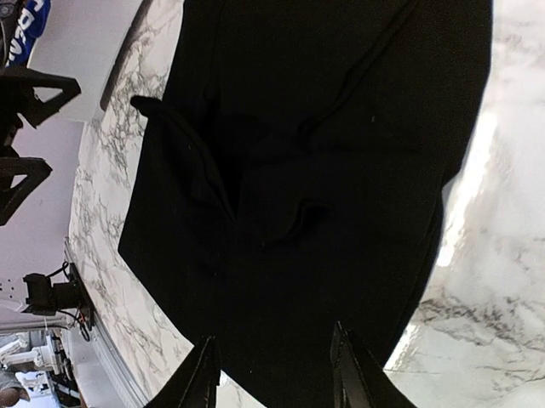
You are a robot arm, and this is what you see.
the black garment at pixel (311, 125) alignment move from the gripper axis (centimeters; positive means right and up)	2.6, 5.5
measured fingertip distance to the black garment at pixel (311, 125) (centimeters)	12.4
